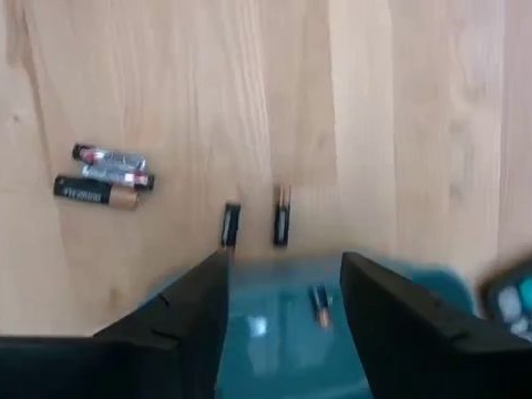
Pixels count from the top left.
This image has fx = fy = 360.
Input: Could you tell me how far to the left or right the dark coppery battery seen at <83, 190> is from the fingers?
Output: left 11.5 centimetres
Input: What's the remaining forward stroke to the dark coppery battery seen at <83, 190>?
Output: 10.9 centimetres
